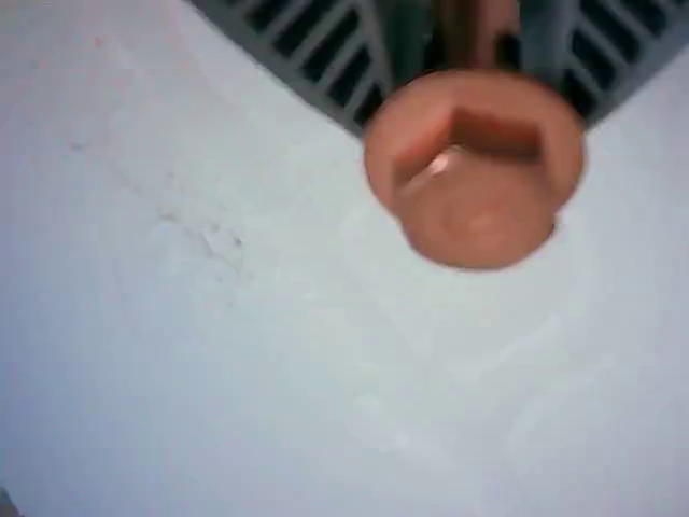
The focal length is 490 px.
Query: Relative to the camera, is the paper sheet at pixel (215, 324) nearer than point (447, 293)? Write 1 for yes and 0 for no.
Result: 1
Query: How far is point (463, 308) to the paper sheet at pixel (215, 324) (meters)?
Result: roughly 0.123 m
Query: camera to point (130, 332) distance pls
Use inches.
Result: roughly 8.1 in
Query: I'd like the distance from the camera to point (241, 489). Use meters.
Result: roughly 0.197 m
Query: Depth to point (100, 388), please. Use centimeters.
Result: roughly 19.6 cm
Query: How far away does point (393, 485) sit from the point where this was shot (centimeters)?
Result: roughly 21.4 cm
